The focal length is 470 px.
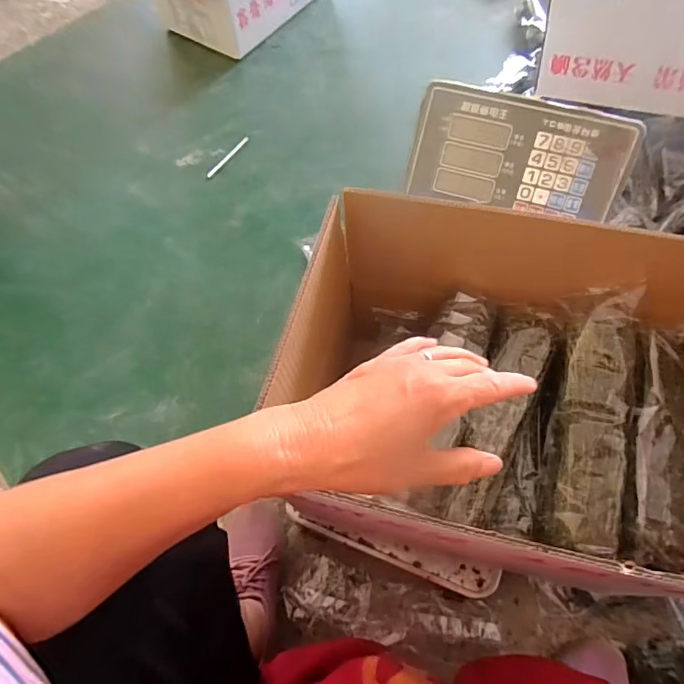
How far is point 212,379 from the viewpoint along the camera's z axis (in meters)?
0.894

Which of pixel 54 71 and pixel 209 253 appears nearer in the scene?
pixel 209 253

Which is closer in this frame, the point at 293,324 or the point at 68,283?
the point at 293,324

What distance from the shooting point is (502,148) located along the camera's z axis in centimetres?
54.9

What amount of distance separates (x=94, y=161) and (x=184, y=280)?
0.468m

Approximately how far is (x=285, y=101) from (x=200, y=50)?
1.180 feet

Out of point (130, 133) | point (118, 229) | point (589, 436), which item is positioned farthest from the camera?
point (130, 133)

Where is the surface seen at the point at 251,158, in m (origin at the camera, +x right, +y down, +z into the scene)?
(-0.206, -0.423, 1.119)

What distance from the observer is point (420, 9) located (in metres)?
1.437

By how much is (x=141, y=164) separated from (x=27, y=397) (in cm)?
58.9

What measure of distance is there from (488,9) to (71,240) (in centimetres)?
129.5

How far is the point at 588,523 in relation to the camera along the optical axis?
43.4cm

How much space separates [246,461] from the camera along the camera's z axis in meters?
0.231

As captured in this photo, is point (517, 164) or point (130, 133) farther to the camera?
point (130, 133)

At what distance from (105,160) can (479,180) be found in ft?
3.219

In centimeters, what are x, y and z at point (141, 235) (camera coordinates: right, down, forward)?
(-42.6, -22.6, 103.7)

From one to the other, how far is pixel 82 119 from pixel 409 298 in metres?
1.112

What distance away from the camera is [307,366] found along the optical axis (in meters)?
0.484

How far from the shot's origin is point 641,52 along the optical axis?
891mm

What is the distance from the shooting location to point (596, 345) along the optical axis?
1.586 feet

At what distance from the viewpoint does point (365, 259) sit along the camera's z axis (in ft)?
1.998

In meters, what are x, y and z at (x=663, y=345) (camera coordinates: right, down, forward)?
(0.366, 0.004, 0.519)

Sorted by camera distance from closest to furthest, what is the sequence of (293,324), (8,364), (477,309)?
(293,324)
(477,309)
(8,364)
